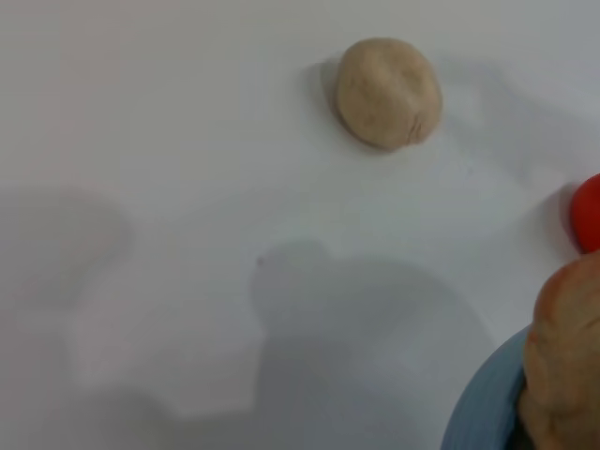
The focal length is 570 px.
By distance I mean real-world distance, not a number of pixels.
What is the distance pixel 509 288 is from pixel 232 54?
0.20 m

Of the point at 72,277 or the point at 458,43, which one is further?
the point at 458,43

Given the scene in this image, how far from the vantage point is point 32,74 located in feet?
0.88

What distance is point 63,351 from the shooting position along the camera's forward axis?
0.734 feet

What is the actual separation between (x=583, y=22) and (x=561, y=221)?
8.59 inches

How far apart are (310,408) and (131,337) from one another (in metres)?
0.08

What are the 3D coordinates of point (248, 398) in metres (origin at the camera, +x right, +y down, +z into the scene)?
(-0.019, 0.073, 0.244)

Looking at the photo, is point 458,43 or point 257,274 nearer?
point 257,274

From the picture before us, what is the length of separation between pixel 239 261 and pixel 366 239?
73mm

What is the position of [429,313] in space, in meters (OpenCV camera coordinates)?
(0.071, 0.045, 0.300)

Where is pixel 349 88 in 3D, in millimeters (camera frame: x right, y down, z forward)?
(30, -75, 310)

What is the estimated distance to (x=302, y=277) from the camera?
10.96 inches

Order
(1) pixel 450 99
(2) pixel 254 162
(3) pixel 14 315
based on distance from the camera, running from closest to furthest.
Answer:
(3) pixel 14 315, (2) pixel 254 162, (1) pixel 450 99

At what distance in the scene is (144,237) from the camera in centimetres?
25.5

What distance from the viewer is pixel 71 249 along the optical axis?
0.24 m

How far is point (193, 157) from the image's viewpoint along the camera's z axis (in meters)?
0.28

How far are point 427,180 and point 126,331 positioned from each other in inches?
7.64

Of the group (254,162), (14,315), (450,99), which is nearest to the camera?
(14,315)

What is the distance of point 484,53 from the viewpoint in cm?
41.3

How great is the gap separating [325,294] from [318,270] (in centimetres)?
1.3

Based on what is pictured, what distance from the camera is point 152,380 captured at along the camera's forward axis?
0.23 m

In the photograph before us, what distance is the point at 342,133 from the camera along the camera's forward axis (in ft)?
1.08
